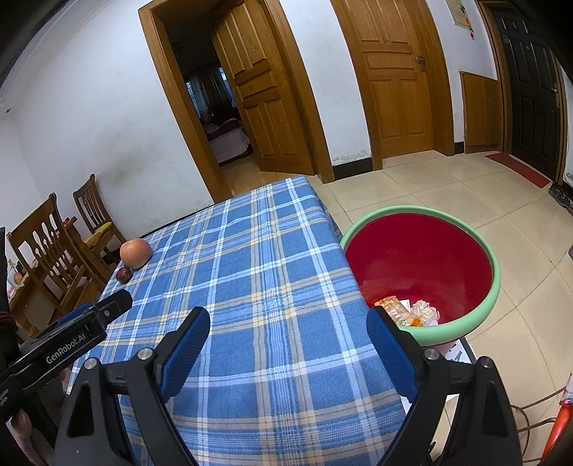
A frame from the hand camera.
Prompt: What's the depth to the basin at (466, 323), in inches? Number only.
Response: 6.2

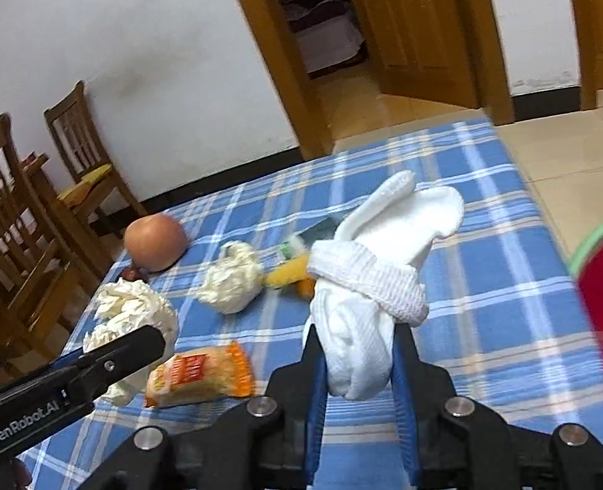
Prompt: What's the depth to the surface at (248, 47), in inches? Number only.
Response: 57.1

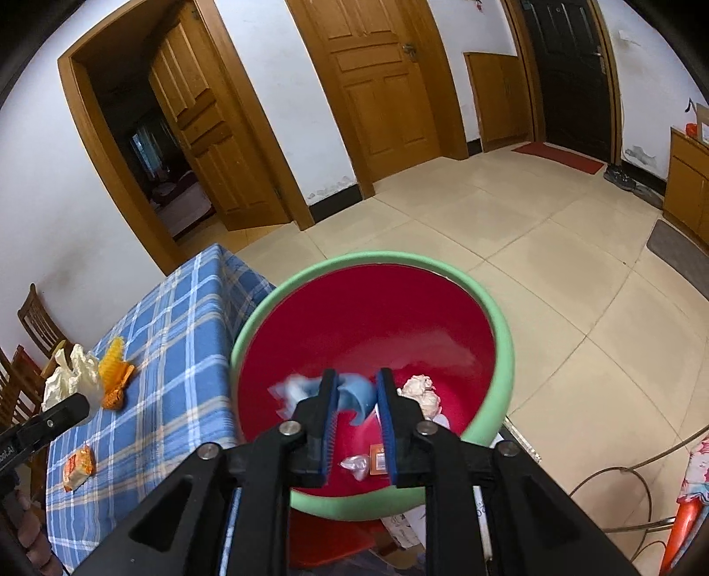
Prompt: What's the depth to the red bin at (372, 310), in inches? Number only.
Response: 12.6

